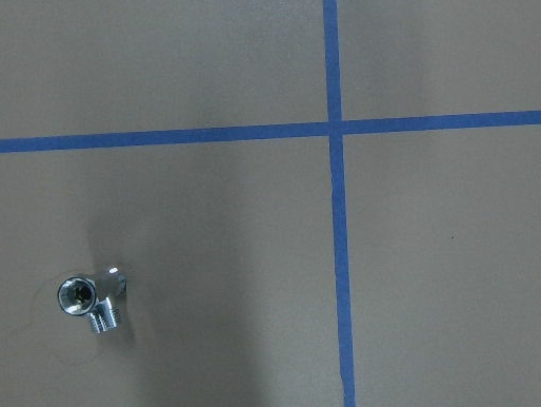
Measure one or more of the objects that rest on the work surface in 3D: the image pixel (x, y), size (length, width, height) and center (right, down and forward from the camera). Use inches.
- silver metal pipe fitting: [94, 296], [1.6, 1.0, 2.3], [-4.5, 2.5, 13.2] in

